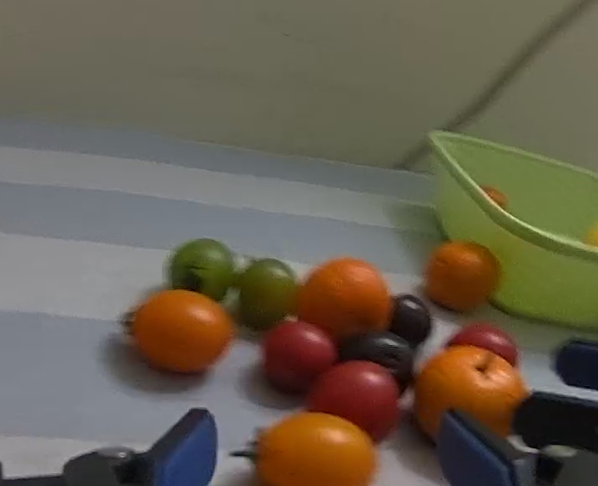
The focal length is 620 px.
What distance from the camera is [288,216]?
36.1cm

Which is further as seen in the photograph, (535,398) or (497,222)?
(497,222)

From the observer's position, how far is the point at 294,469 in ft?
0.541

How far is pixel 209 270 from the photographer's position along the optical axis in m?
0.240

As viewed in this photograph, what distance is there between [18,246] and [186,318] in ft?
0.349

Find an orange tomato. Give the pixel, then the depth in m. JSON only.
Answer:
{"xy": [314, 460], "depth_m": 0.165}

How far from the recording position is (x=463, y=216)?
13.29 inches

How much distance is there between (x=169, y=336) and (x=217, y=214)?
141 mm

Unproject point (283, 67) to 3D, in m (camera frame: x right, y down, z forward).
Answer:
(-0.012, -0.132, 0.454)

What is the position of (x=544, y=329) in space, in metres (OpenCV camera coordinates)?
(0.130, 0.045, 0.309)

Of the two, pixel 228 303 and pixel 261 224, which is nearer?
pixel 228 303

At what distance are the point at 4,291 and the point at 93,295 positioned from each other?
1.49 inches

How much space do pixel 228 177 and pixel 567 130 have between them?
344 mm

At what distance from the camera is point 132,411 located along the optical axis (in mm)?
194

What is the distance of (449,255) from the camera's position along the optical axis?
0.976 ft

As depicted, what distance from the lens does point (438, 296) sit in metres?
0.301

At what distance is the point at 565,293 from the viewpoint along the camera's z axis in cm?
30.1

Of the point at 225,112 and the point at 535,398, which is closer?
the point at 535,398
